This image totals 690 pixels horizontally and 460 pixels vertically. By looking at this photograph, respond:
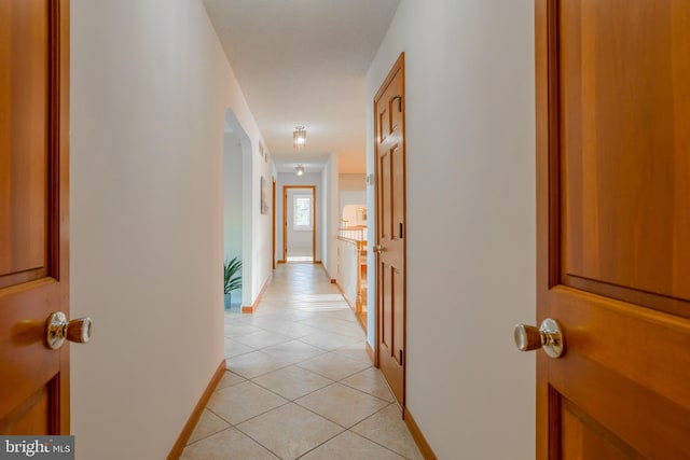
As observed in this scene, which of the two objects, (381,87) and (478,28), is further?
(381,87)

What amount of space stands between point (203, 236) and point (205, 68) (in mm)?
1048

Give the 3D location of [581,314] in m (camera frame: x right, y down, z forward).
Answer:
(0.38, 0.14, 0.63)

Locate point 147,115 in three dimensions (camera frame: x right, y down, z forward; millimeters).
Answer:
(-766, -442, 1506)

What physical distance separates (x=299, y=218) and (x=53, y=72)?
48.6ft

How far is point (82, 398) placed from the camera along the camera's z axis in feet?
3.47

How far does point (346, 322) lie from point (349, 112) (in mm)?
2498

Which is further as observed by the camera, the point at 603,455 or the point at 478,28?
the point at 478,28

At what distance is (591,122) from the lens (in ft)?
2.02

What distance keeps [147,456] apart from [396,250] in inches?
64.4

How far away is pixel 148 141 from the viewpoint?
152 centimetres

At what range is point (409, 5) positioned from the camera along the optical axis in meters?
2.16

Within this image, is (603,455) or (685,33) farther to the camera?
(603,455)

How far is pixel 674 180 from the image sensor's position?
0.48 metres

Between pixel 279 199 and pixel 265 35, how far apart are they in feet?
27.1

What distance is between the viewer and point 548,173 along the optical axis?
0.73 m

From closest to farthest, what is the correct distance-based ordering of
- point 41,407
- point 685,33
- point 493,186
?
1. point 685,33
2. point 41,407
3. point 493,186

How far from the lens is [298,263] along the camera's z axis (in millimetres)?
11008

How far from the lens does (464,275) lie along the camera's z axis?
1.46m

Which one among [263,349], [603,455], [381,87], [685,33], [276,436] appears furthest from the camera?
[263,349]

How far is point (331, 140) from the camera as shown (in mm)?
6398

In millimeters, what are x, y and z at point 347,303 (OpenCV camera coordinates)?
(38, 1037, 5500)

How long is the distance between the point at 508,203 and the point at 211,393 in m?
2.25
